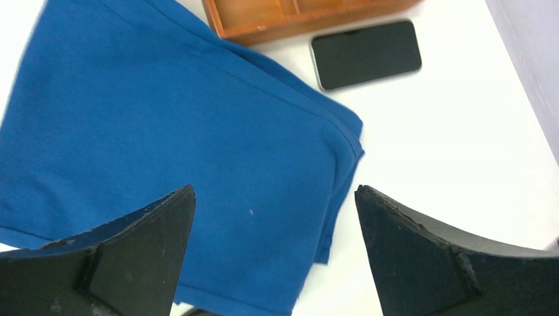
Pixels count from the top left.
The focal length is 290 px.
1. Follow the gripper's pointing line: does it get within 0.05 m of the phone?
nope
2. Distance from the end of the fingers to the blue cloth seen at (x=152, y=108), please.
Distance is 0.190 m.
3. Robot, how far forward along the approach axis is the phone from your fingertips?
0.247 m more.
